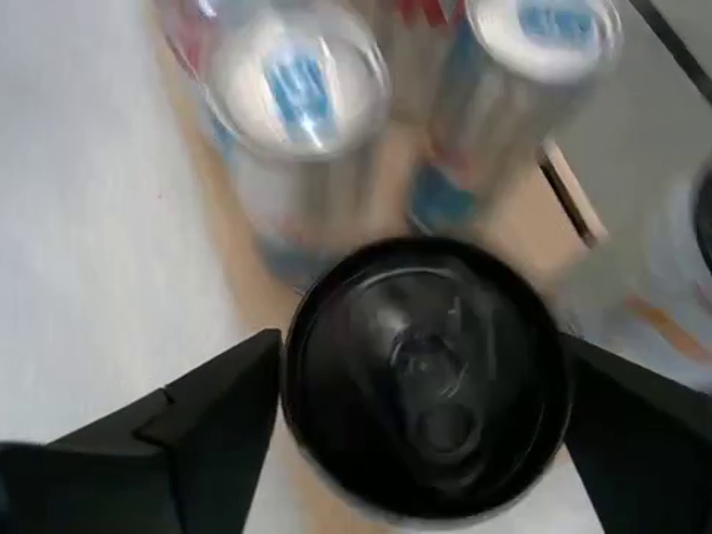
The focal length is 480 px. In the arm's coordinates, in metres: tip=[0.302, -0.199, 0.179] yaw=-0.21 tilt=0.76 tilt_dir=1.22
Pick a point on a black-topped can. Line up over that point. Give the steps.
Black-topped can: at (426, 376)
Where the gripper would land: (419, 350)
Gap right in the image ≈ -0.002 m
Gap up in the image ≈ -0.009 m
Image right, in the arm's axes = (cos(yaw), sin(yaw)) = (cos(-0.21), sin(-0.21)) = (0.978, -0.208)
Image up, in the arm's axes = (-sin(yaw), cos(yaw)) = (0.208, 0.978)
Move = gap right × image right + gap up × image up = -0.002 × (0.978, -0.208) + (-0.009) × (0.208, 0.978) = (-0.004, -0.008) m
New position = tip + move = (0.302, -0.199) + (-0.004, -0.008) = (0.298, -0.207) m
Length of the move = √((-0.004)² + (-0.008)²) = 0.009 m
Lined up before moving (within 0.02 m)? 0.009 < 0.02, so yes
